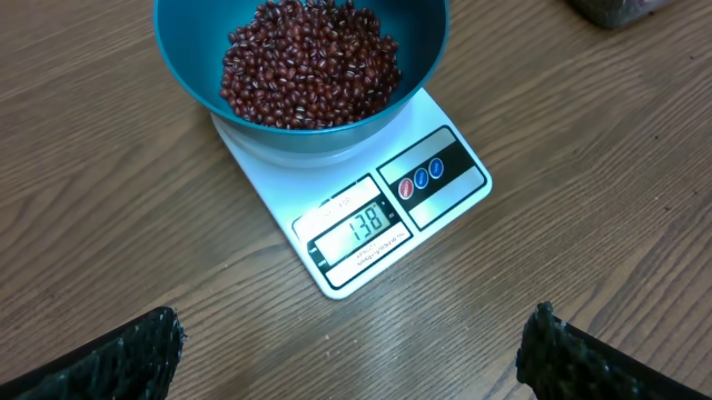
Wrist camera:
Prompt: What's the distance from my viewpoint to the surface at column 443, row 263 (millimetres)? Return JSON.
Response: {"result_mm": 267}

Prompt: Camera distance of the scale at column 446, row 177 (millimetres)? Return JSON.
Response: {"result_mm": 269}

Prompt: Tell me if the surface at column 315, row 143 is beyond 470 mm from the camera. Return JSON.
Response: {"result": false}

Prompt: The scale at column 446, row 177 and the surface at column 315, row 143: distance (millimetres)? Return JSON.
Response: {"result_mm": 114}

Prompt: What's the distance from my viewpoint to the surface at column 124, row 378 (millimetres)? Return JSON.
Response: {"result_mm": 74}

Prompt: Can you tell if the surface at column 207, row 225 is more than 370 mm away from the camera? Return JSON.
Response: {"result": false}

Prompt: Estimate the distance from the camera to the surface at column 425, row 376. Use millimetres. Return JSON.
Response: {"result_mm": 244}

